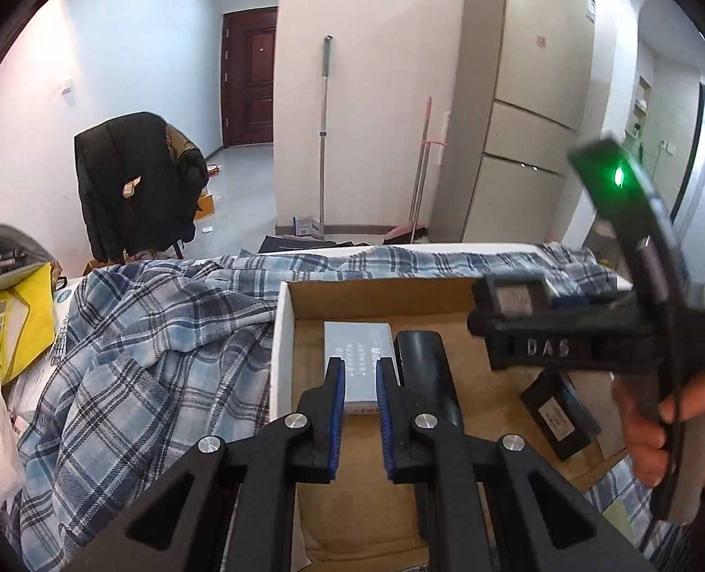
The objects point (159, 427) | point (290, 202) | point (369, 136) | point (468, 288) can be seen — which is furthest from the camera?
point (290, 202)

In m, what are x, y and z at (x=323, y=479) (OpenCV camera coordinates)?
(-0.008, 0.049, 0.060)

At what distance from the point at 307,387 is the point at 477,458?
0.442 ft

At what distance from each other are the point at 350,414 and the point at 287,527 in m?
0.130

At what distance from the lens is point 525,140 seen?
3.117 feet

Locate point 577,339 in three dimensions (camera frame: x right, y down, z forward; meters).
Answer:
(0.094, 0.022, 0.091)

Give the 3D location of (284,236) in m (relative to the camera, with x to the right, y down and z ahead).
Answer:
(-0.407, -0.295, 1.661)

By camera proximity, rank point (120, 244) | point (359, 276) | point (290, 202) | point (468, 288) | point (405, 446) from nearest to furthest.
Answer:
point (405, 446)
point (468, 288)
point (359, 276)
point (120, 244)
point (290, 202)

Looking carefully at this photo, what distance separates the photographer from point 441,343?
202 mm

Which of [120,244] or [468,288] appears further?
[120,244]

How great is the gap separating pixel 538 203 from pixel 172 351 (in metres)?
1.511

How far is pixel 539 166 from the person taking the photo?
1.026 m

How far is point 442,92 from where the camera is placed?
47.79 inches

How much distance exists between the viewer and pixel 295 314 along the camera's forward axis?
0.215 meters

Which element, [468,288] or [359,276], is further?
[359,276]

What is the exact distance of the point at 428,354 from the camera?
192mm

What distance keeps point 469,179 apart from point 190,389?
1.323 meters

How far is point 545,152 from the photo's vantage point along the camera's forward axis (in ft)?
3.210

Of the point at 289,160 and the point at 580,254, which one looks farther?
the point at 289,160

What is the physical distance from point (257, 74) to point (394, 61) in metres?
2.923

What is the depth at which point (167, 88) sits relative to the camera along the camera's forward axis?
176.8 centimetres

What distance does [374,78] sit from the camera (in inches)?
45.96

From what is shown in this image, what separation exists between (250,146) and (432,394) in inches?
169.84
